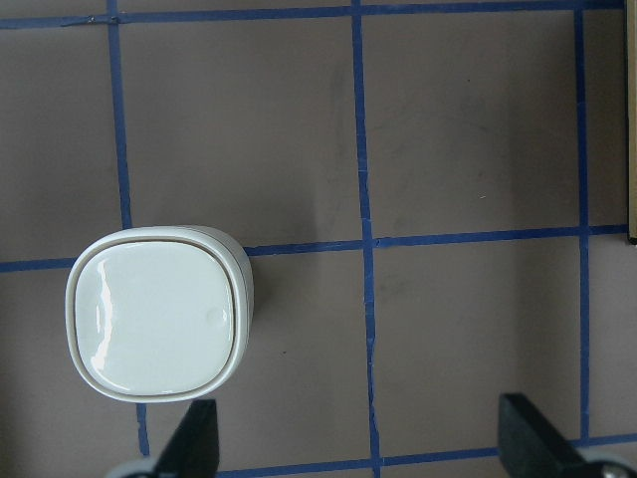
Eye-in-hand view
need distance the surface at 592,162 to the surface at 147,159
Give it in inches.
Roughly 18 inches in a straight line.
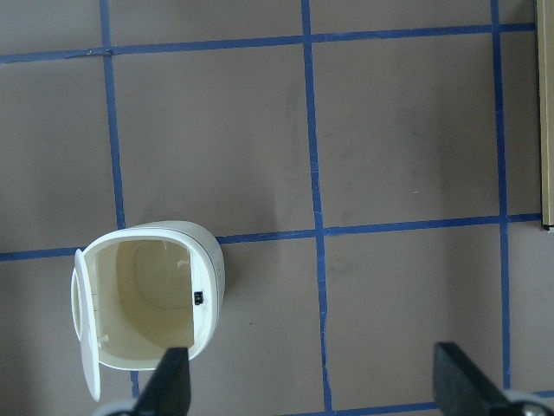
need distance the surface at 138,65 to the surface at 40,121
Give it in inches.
Roughly 5 inches in a straight line.
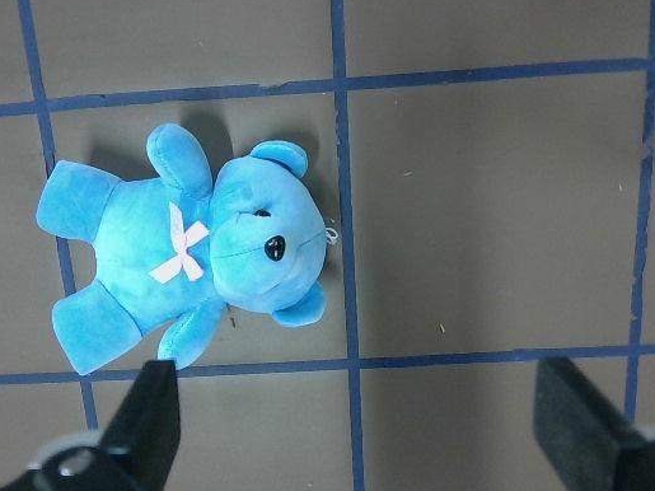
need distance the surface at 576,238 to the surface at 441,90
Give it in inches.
Roughly 6 inches in a straight line.
